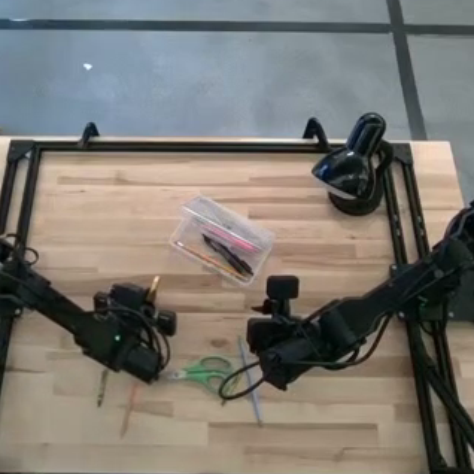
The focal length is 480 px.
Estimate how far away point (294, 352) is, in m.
0.701
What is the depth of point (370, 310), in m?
0.681
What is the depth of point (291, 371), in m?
0.697
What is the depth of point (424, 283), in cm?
65.5
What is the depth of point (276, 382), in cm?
72.2
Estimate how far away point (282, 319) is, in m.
0.802
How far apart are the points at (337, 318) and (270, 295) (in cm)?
15.8
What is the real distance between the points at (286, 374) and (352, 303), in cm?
14.2
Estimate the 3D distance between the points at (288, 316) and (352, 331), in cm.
15.5
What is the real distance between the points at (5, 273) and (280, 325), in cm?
44.2
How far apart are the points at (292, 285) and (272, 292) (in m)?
0.042
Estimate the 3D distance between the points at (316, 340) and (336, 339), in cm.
3.1
